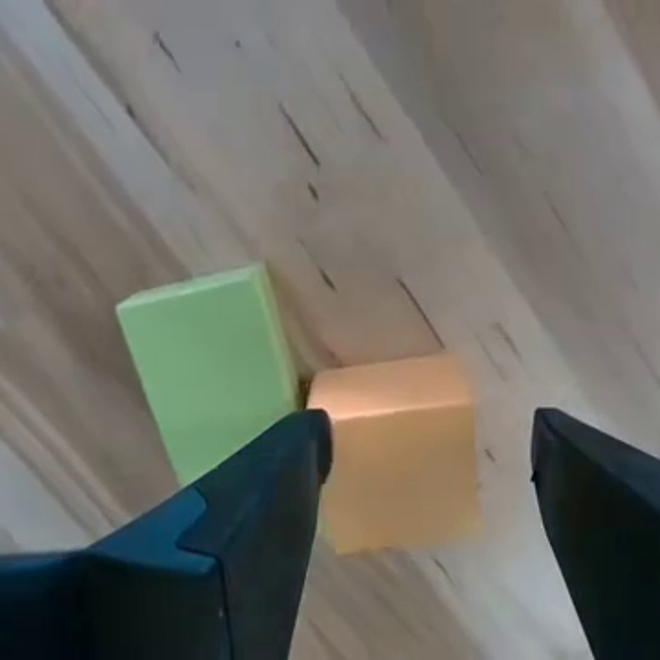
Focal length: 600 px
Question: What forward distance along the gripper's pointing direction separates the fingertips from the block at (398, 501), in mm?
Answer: Looks like 7 mm.

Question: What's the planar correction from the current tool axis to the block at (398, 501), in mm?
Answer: Move 6 mm to the left and 20 mm down.

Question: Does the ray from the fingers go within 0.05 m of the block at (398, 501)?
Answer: Yes.

